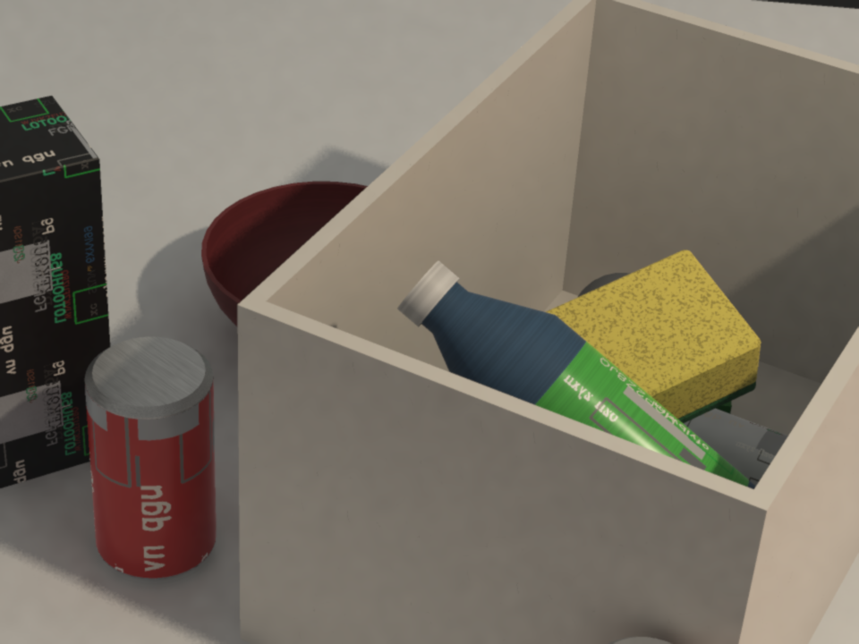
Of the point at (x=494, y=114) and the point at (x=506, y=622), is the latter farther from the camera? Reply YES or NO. NO
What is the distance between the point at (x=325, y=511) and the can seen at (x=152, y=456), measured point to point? approx. 11.2 cm
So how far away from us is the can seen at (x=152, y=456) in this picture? approx. 100.7 cm
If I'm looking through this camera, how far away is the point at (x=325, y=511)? approx. 94.7 cm
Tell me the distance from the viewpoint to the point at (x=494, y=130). approx. 108.8 cm
